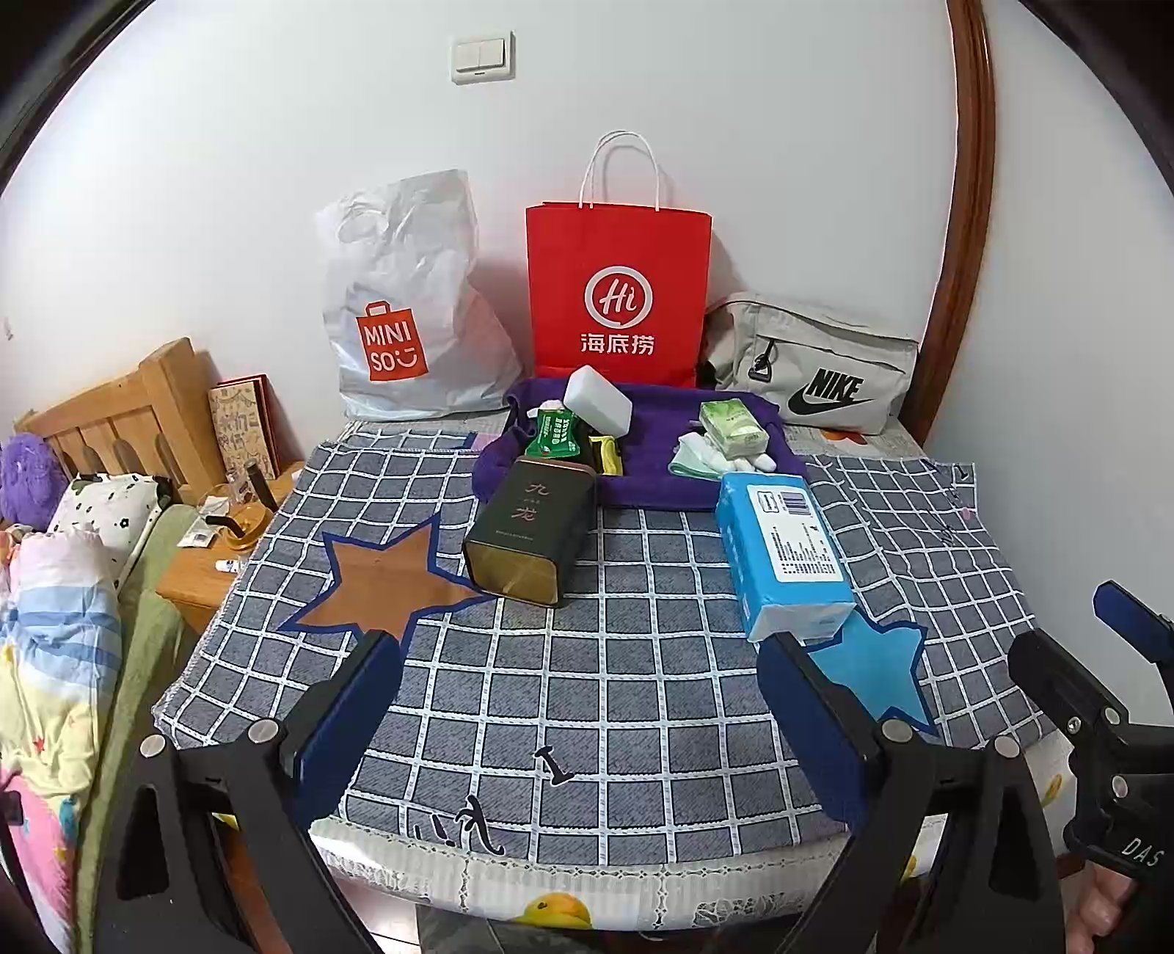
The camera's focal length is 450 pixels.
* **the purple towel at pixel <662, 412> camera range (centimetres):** 59.5
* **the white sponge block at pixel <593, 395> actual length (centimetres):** 8.9
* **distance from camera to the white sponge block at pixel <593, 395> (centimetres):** 48.5
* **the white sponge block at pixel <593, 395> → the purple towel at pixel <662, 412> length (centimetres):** 14.7
